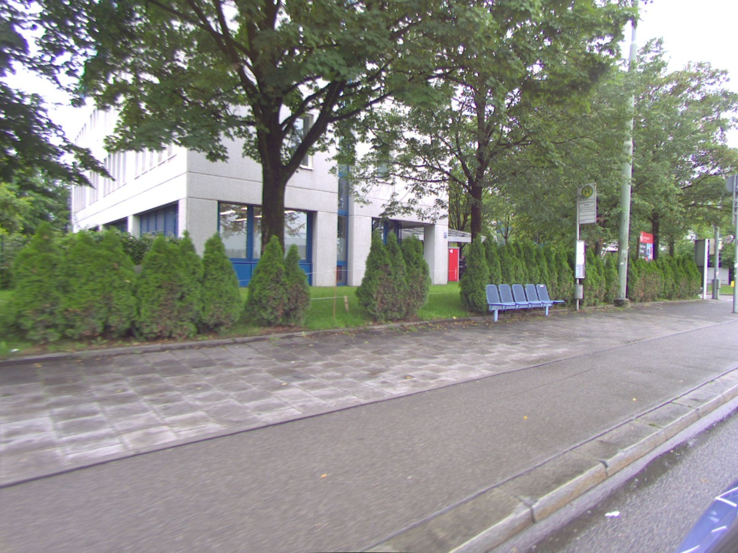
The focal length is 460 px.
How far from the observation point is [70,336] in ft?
18.7

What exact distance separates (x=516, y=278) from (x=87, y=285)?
8.95 meters

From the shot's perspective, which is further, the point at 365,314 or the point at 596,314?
the point at 596,314

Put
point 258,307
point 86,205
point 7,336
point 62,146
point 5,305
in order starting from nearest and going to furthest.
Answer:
point 5,305 → point 7,336 → point 258,307 → point 62,146 → point 86,205

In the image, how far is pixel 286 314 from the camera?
7.49 m

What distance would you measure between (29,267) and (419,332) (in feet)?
19.0

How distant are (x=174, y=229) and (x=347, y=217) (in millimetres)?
6725

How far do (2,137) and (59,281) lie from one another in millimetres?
3782

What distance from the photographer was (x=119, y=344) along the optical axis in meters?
5.78

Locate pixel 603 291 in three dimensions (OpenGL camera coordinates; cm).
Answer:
(722, -45, -1419)

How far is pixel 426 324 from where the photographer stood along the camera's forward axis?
8865 mm

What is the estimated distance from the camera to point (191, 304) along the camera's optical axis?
6.27 metres

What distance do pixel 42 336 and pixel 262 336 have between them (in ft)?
9.06

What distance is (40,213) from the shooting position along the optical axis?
59473 mm

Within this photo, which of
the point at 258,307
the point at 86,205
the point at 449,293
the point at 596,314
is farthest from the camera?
the point at 86,205

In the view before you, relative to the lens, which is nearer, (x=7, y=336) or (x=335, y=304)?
(x=7, y=336)

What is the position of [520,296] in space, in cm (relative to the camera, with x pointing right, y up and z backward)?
(362, -45, -1103)

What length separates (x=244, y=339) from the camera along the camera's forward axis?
22.1ft

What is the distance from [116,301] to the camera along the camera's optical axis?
5.70 m

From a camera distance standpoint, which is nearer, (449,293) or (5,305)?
(5,305)

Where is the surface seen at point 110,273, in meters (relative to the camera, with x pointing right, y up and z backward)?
(-3.23, 0.04, -5.67)

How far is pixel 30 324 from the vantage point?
17.1 ft

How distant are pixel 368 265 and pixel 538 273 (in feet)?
17.5
